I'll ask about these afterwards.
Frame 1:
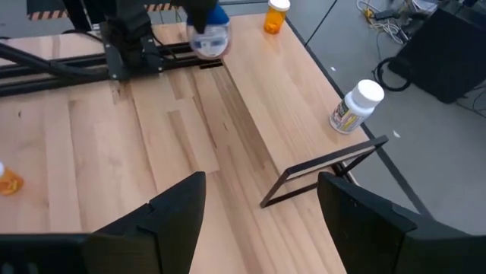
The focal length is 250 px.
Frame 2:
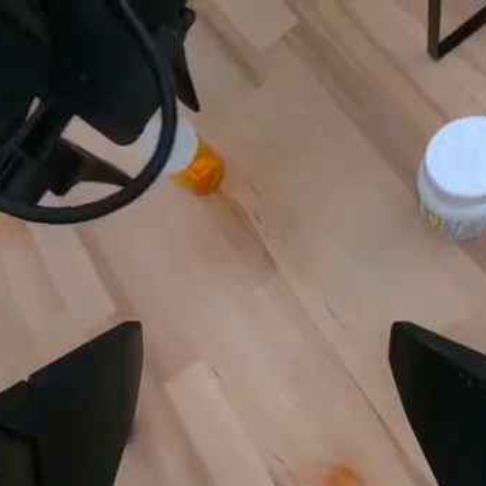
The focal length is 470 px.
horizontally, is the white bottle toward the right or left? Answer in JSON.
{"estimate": "right"}
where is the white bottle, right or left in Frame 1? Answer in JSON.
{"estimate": "right"}
